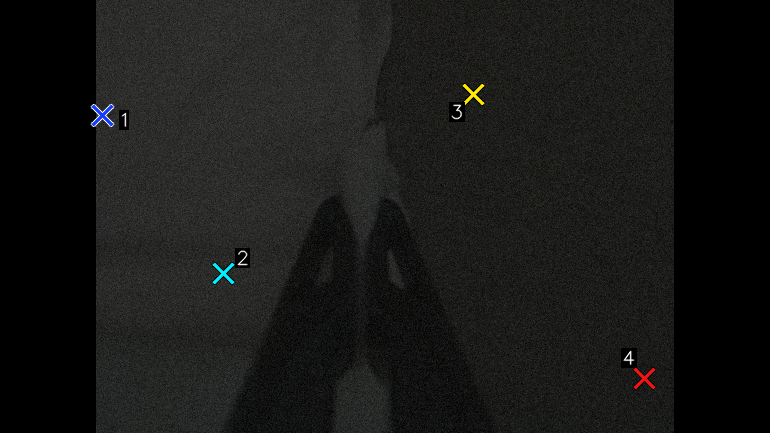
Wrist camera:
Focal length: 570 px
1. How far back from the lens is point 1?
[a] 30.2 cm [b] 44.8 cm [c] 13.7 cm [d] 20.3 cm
d
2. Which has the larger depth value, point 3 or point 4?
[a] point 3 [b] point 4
a
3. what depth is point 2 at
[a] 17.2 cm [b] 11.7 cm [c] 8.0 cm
a
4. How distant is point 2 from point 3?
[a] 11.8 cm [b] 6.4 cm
a
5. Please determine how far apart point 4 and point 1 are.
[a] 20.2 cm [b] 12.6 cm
a
